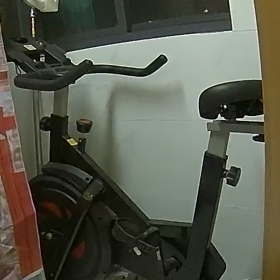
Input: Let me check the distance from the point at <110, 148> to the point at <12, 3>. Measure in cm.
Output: They're about 82.7 cm apart.
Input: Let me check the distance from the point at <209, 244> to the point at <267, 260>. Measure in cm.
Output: They're about 45.5 cm apart.
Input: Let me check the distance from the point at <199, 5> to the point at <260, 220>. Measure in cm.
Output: They're about 78.6 cm apart.
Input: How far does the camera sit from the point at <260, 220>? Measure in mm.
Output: I'd estimate 1315 mm.
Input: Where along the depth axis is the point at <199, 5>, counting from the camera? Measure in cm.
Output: Approximately 139.8 cm.
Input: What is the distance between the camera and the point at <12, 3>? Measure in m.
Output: Around 1.729 m.
